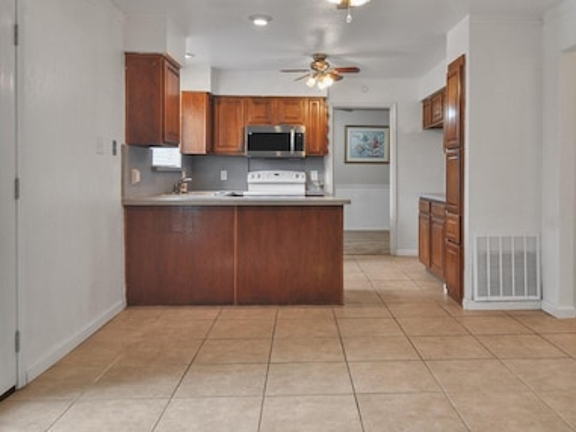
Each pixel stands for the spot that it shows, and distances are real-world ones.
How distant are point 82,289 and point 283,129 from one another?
11.8 feet

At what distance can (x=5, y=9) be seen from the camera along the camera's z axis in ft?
8.19

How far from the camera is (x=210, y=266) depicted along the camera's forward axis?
14.3 feet

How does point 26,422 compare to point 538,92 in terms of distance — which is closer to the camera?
point 26,422

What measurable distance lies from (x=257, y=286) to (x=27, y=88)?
7.77 ft

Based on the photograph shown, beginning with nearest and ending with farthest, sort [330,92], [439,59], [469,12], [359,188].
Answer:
[469,12], [439,59], [330,92], [359,188]

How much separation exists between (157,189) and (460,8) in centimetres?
327

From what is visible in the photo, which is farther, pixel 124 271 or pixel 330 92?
pixel 330 92

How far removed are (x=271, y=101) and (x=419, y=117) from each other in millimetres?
1987

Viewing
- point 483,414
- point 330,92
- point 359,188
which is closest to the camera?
point 483,414

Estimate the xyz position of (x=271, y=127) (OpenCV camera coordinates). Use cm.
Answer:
(-20, -114, 643)

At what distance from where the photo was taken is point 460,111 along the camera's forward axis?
4.11 m

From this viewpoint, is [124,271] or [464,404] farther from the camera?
[124,271]

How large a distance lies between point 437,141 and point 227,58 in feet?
9.68

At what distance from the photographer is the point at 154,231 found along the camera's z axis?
4351mm

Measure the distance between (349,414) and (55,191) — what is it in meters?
2.08

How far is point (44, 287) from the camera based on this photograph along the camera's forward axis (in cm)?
299

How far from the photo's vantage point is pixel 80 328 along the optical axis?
350 centimetres

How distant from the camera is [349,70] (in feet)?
16.6

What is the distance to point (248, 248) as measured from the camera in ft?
14.3

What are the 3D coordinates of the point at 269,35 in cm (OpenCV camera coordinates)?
(-17, -171, 466)

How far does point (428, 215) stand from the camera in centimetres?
540

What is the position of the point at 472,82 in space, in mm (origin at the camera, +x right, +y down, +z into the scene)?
(1512, -1094, 3945)
